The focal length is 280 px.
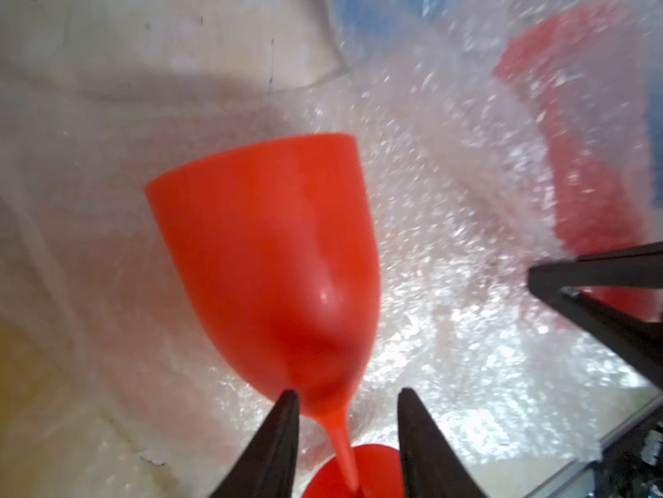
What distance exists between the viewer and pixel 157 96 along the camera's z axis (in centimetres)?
14.1

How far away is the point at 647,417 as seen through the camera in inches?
11.84

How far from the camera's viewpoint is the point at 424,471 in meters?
0.065

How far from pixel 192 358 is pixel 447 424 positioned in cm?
17.9

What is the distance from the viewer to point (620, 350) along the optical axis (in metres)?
0.133

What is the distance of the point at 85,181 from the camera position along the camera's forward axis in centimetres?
13.3

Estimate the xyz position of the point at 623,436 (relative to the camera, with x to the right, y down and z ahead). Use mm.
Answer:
(328, 197, 296)

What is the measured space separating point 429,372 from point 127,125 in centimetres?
22.1

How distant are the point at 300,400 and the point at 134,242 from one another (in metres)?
0.107

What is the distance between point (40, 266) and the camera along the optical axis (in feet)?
0.423

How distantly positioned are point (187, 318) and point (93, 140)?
8.9cm

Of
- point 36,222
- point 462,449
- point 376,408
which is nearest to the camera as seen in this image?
point 36,222

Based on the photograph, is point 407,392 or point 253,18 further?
point 253,18

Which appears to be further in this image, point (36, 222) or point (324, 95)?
point (324, 95)

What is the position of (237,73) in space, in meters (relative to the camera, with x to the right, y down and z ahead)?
(-0.050, -0.088, 0.152)

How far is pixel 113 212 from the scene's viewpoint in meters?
0.137

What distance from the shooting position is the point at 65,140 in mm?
130
